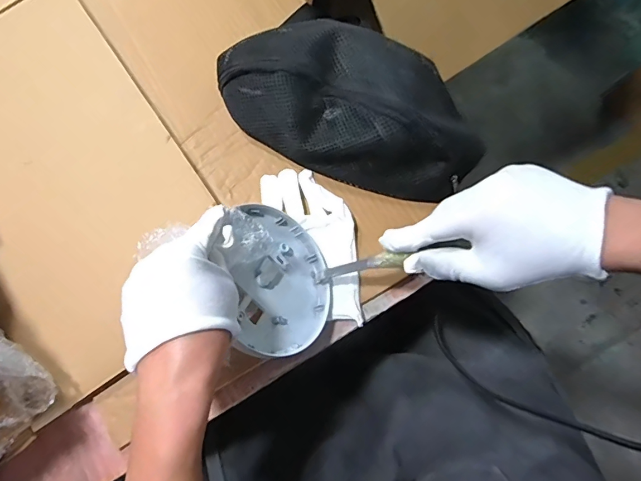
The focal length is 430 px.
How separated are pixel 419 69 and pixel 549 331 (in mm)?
869

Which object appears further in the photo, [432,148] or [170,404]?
[432,148]

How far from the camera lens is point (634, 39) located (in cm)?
136.2

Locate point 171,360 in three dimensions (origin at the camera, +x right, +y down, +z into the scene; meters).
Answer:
(-0.097, 0.077, 0.267)

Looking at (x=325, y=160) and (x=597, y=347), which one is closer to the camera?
(x=325, y=160)

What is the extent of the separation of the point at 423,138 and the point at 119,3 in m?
0.392

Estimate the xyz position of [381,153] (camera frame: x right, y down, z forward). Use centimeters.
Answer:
(5.6, -8.4, 43.3)

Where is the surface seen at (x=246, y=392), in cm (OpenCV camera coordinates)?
(-7.2, 14.4, 40.1)

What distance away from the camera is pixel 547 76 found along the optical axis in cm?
128.2

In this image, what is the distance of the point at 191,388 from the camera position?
26.6 cm

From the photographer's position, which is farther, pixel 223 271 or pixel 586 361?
pixel 586 361

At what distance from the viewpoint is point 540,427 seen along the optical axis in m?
0.464

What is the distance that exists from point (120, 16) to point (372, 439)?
0.563 m

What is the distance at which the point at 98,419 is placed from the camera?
1.234 ft

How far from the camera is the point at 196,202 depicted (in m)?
0.418

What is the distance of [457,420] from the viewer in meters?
0.469

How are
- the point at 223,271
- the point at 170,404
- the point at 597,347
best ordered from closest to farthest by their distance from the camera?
1. the point at 170,404
2. the point at 223,271
3. the point at 597,347

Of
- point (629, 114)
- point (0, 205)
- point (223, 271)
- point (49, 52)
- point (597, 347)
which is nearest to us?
point (223, 271)

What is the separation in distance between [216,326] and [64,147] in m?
0.300

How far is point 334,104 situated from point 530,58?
1068mm

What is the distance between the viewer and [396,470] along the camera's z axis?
1.474 ft

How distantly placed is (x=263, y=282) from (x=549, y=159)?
3.799 feet

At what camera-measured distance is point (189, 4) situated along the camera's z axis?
50.7 cm
